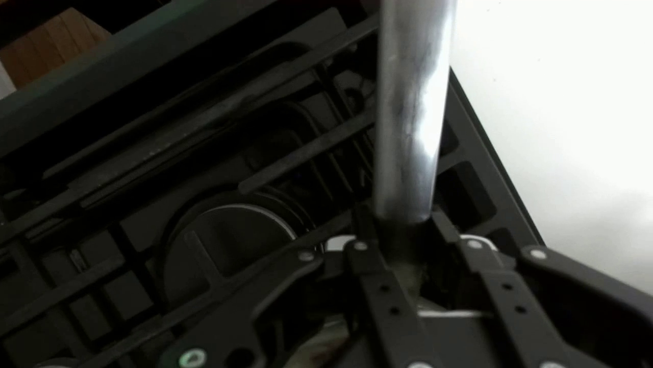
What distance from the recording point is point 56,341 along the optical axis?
0.292 m

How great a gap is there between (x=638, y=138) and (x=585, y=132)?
0.042 metres

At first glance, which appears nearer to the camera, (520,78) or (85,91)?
(85,91)

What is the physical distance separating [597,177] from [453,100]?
0.138 m

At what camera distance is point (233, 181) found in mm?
291

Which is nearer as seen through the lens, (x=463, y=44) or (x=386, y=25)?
(x=386, y=25)

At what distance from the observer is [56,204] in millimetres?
240

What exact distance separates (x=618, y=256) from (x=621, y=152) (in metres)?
0.080

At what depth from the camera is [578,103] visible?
28.4 centimetres

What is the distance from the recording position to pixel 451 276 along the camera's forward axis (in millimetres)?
121

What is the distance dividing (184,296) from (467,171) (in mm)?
219

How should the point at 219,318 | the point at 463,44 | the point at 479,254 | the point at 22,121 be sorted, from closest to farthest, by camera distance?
1. the point at 219,318
2. the point at 479,254
3. the point at 22,121
4. the point at 463,44

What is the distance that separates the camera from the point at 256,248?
0.285 metres

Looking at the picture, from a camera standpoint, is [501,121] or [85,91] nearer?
[85,91]

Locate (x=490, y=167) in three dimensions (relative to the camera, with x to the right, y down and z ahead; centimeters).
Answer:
(10.7, -1.2, 24.9)

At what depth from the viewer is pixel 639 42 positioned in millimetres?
283

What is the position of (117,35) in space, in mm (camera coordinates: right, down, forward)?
(-139, -99, 246)

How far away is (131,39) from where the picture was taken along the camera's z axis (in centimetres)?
24.2

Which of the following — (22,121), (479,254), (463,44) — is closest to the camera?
(479,254)

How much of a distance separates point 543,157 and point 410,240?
192 millimetres

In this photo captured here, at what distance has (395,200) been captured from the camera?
14.7cm

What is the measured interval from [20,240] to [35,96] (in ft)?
0.307

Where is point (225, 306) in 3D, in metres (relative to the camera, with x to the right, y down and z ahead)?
(-0.027, 0.031, 0.096)
